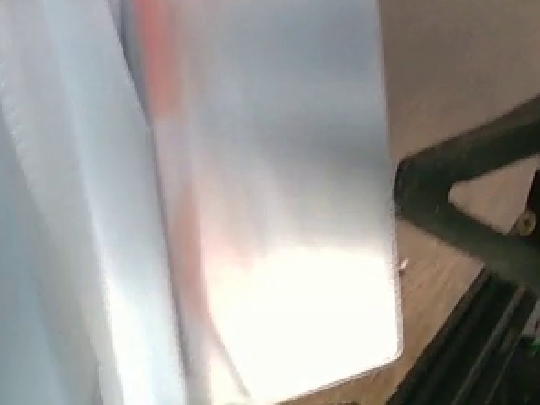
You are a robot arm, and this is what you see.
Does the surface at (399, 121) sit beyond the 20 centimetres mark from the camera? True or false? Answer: true
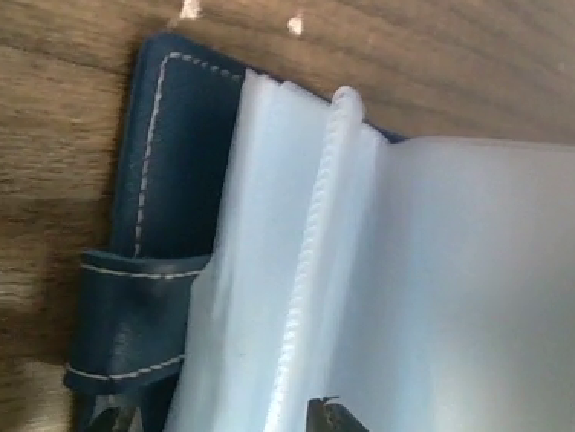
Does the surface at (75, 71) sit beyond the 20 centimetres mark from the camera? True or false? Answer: false
